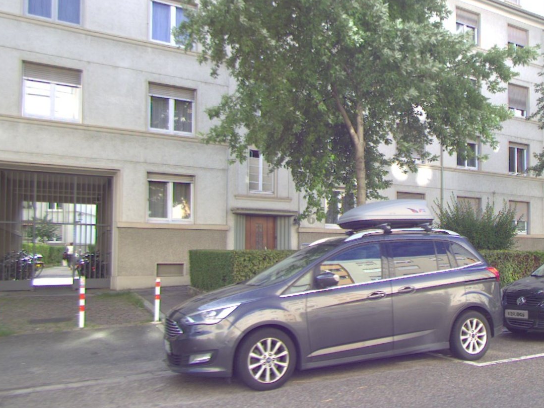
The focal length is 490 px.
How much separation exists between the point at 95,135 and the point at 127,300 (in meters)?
6.05

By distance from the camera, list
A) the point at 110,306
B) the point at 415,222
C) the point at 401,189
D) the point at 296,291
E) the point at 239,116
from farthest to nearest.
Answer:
the point at 401,189
the point at 110,306
the point at 239,116
the point at 415,222
the point at 296,291

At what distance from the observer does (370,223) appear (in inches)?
249

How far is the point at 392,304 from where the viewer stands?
5.62 meters

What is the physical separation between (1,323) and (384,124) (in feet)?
28.7

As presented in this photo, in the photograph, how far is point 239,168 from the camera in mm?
19080

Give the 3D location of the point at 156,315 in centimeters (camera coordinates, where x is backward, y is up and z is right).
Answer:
(-1058, -223, -233)

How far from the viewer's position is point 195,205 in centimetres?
1818

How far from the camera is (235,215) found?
18.8 metres

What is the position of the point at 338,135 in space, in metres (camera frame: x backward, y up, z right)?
(-13.19, 1.78, 1.82)

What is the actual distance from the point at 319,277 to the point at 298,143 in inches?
342

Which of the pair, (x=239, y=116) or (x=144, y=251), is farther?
(x=144, y=251)

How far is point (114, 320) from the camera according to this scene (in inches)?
402

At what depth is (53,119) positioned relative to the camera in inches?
661

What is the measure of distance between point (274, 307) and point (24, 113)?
1403cm

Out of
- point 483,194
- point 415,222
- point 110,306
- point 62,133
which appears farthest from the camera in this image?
point 483,194

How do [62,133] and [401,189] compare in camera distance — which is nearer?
[62,133]

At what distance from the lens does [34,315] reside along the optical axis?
10.9 meters

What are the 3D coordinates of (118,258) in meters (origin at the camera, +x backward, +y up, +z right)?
(-17.16, -1.75, -4.95)

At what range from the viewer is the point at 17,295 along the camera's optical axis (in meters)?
14.9

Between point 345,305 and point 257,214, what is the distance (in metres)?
14.2

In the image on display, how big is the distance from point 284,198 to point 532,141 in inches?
589

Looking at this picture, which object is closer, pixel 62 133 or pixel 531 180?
pixel 62 133
